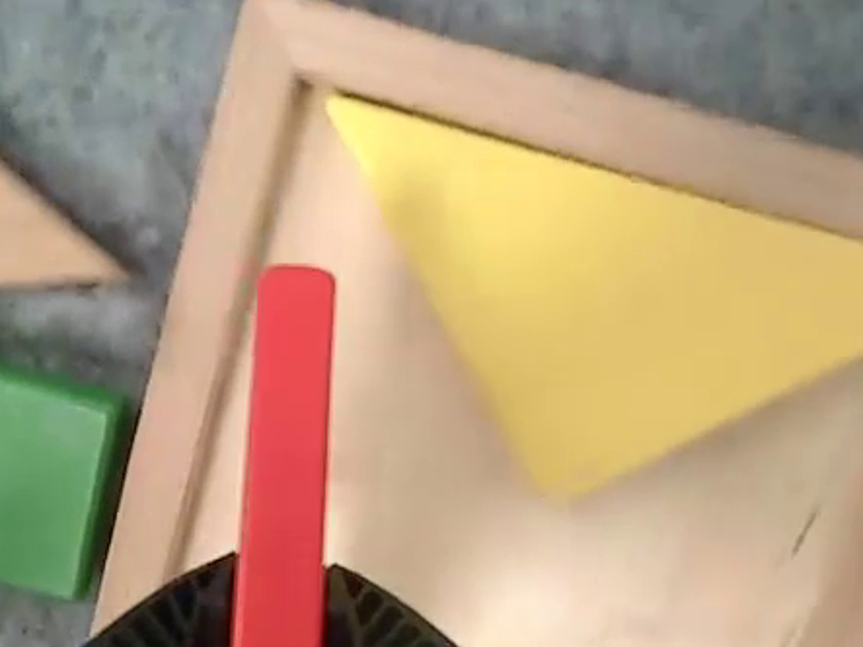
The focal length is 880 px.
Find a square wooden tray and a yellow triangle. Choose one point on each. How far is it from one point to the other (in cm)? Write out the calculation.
Square wooden tray: at (205, 314), depth ≈ 14.3 cm
Yellow triangle: at (614, 306), depth ≈ 13.1 cm
Gap across the image ≈ 6.2 cm
Depth gap = 14.3 − 13.1 = 1.2 cm
Distance = √(gap across the image² + depth gap²) = √(6.2² + 1.2²) = 6.3 cm
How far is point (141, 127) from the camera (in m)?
0.14
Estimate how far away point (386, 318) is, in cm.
14.6
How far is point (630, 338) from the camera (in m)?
0.13
